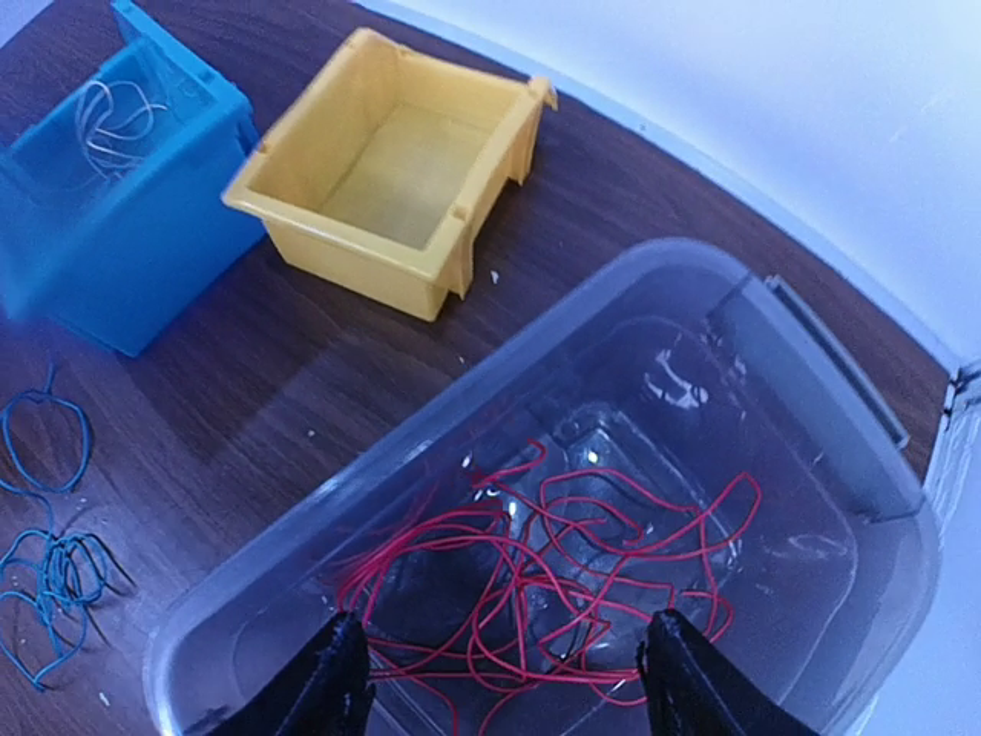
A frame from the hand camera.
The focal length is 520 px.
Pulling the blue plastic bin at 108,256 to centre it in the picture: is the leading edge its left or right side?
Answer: right
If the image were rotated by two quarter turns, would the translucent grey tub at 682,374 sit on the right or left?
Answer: left
